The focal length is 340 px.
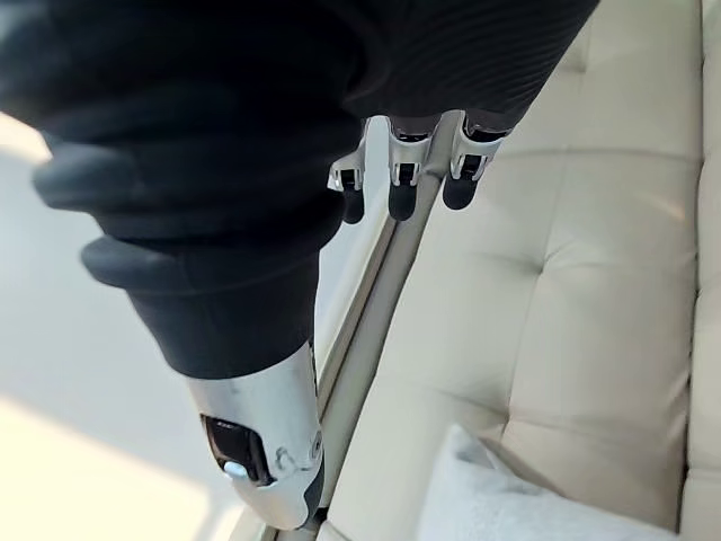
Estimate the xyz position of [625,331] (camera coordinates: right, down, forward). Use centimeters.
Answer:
(33.6, 5.9, 41.7)

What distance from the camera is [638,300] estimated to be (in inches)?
16.96

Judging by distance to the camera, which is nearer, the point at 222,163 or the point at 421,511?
the point at 222,163

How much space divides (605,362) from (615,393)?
0.037 m

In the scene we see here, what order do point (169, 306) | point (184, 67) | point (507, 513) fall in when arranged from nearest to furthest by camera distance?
1. point (184, 67)
2. point (169, 306)
3. point (507, 513)

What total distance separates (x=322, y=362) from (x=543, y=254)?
381 mm

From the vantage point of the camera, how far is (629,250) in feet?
1.524

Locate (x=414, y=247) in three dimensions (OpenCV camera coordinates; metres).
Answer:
(0.120, -0.071, 0.660)

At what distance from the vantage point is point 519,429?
1.343ft

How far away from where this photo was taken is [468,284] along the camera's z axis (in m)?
0.533

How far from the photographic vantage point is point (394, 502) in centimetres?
42.6

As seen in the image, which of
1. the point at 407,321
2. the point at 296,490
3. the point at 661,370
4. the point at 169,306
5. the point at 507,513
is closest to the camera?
the point at 169,306

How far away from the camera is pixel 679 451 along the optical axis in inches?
13.64

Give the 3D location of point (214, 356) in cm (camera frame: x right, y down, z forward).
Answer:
(-2.7, 1.4, 6.7)

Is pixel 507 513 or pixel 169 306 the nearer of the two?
pixel 169 306

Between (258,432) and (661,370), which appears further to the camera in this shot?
(661,370)

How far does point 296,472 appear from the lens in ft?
0.288

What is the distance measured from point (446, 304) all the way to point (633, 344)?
0.231m

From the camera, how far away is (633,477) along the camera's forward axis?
34.7cm

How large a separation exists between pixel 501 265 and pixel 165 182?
542 mm

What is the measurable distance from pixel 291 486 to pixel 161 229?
0.071m

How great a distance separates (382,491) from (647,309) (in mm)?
406

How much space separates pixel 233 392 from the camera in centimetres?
7.2
